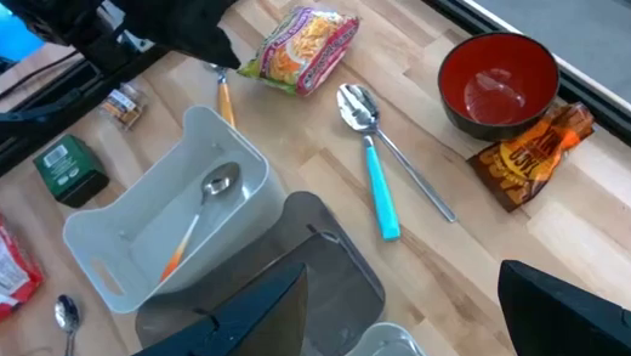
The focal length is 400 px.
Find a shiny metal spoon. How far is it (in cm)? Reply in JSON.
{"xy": [67, 314], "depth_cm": 43.2}
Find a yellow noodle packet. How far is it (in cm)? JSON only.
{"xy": [301, 50], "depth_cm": 45.2}
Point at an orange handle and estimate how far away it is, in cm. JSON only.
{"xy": [223, 96], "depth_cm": 51.5}
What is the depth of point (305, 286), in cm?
10.6
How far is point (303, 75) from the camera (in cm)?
44.9
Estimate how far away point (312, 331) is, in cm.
39.2
